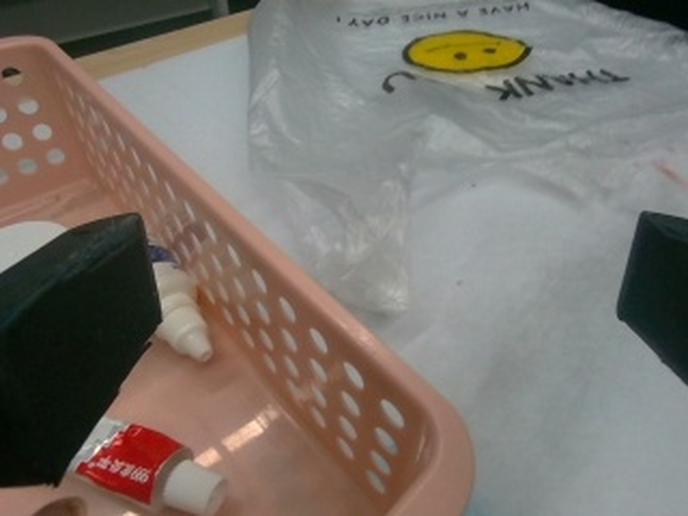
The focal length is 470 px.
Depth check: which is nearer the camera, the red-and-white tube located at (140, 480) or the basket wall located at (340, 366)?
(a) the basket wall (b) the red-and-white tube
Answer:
a
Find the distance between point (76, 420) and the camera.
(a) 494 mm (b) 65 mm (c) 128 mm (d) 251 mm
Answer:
b
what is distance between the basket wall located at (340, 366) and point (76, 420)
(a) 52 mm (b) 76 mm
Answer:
b
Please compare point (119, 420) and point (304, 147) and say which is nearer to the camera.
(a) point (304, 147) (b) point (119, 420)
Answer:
b
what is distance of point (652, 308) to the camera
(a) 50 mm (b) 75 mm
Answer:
b
